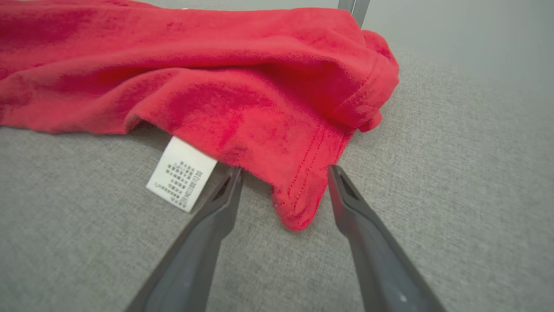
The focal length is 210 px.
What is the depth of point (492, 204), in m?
0.12
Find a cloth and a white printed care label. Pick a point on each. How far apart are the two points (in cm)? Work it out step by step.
Cloth: pixel (262, 82), depth: about 12.2 cm
White printed care label: pixel (185, 166), depth: about 10.7 cm
Offset across the image: about 6.0 cm
Depth offset = 12.2 - 10.7 = 1.5 cm
Straight-line distance = sqrt(offset across the image^2 + depth offset^2) = sqrt(6.0^2 + 1.5^2) = 6.2 cm
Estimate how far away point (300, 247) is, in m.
0.10
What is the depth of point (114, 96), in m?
0.12
